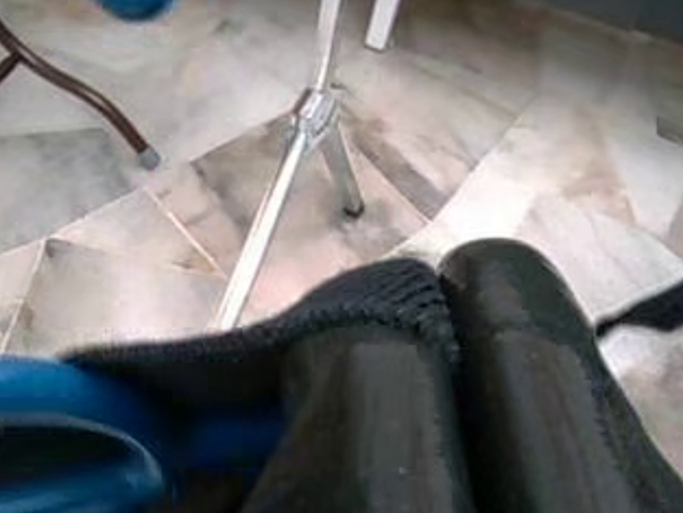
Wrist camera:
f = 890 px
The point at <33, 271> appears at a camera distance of 1055 mm.
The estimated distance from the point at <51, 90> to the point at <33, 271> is 352 mm.
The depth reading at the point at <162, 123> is 1299 mm.
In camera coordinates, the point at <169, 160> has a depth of 1245 mm.
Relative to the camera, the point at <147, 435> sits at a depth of 105 mm.
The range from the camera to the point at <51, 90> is 1293 mm.
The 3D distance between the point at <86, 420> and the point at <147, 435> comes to 9 mm.
